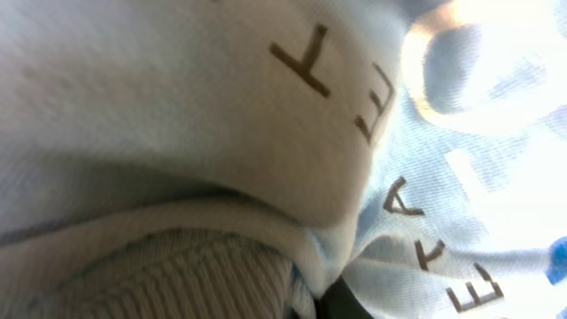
**Question:** For this image, is the spot at pixel (300, 298) less than 4 centimetres away from the camera? Return a boolean.
**Answer:** False

